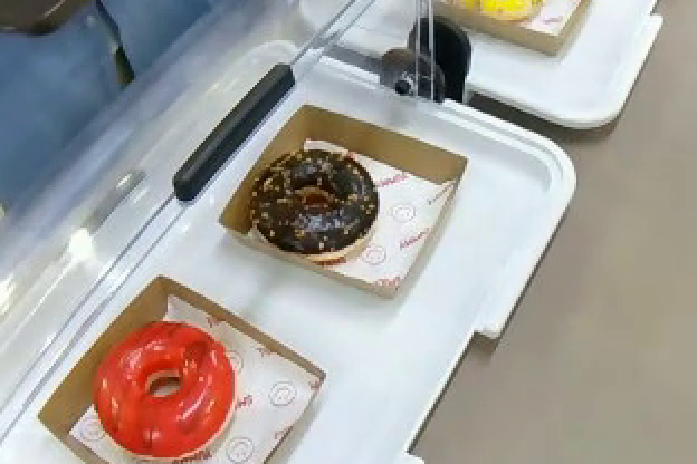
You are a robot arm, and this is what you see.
If the arm adds an item to the left end of the row formed by the chocolate donut at column 313, row 201 and the red donut at column 166, row 389, which one does it go next to, the red donut at column 166, row 389 or the chocolate donut at column 313, row 201?
the red donut
Printing this photo line by line beginning at the top, would the chocolate donut at column 313, row 201 start printing earlier than the red donut at column 166, row 389?
yes
Moving a pointer leftward across the image, is the red donut at column 166, row 389 reached after the chocolate donut at column 313, row 201?
yes
